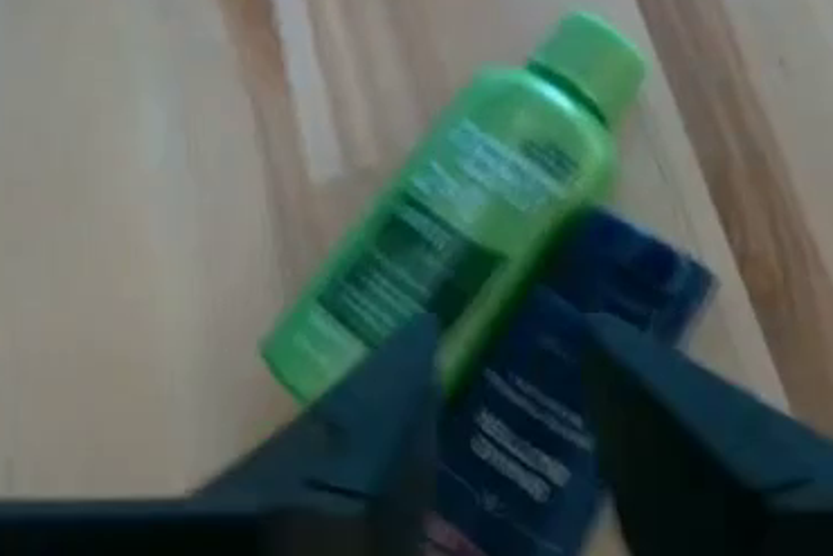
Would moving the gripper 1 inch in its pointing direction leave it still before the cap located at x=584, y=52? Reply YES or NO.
YES.
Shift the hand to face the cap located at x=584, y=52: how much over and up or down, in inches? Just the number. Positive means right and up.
0.6, 1.4
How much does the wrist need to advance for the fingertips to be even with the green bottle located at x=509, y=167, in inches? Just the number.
1.5
